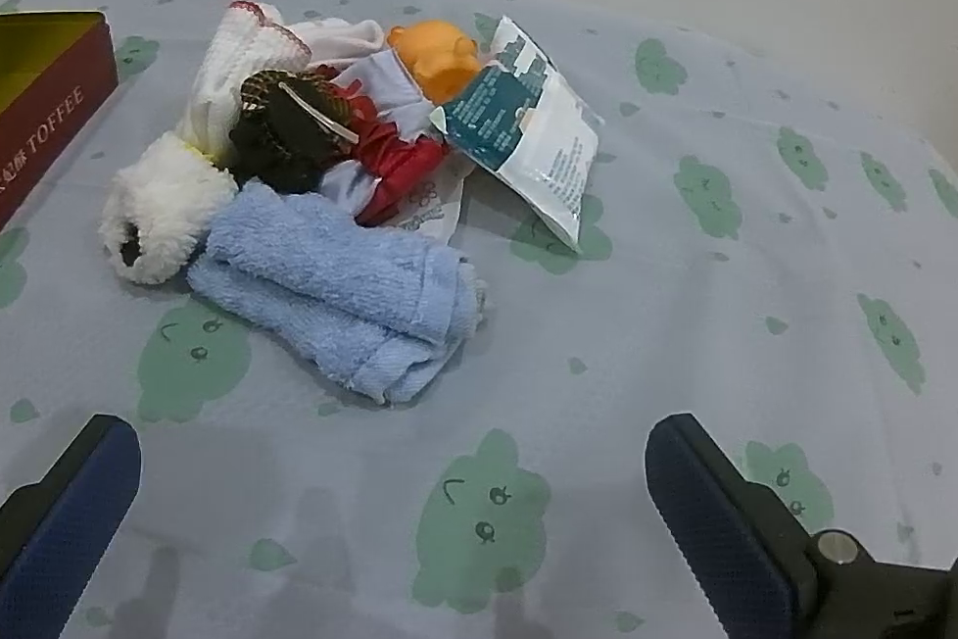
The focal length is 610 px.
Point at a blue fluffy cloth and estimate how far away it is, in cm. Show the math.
Position in the image: (377, 306)
Edge pixels: (303, 356), (368, 228)
Size in pixels = √((368 - 303)² + (356 - 228)²) = 144 px
True size ≈ 5.4 cm
Distance = focal length × true size / size in pixels = 610 × 5.4 / 144 = 22.9 cm
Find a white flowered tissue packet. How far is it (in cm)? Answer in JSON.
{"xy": [519, 120], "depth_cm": 27.9}
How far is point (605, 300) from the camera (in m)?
0.26
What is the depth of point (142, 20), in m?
0.44
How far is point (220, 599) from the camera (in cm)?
16.3
